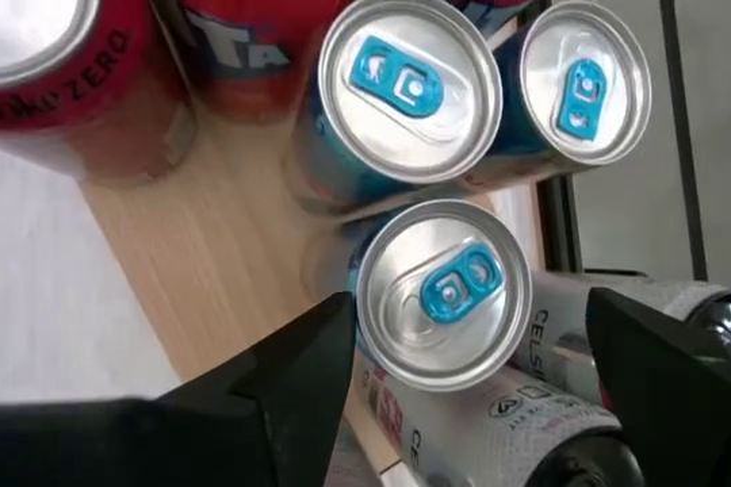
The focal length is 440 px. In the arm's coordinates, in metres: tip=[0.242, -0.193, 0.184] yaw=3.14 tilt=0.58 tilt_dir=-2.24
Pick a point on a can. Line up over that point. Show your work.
Can: pixel (94, 114)
Spot straight below the gripper: (462, 318)
Offset right in the picture ≈ -0.091 m
Offset up in the picture ≈ 0.053 m
Picture right, in the arm's axes = (cos(yaw), sin(yaw)) = (cos(3.14), sin(3.14)) = (-1.000, 0.002)
Picture up, in the arm's axes = (-sin(yaw), cos(yaw)) = (-0.002, -1.000)
Move = offset right * picture right + offset up * picture up = -0.091 * (-1.000, 0.002) + 0.053 * (-0.002, -1.000) = (0.091, -0.053) m
New position = tip + move = (0.242, -0.193) + (0.091, -0.053) = (0.333, -0.246) m
Length of the move = sqrt(0.091^2 + (-0.053)^2) = 0.105 m
Lined up before the move (within 0.02 m)? 0.105 >= 0.02, so no
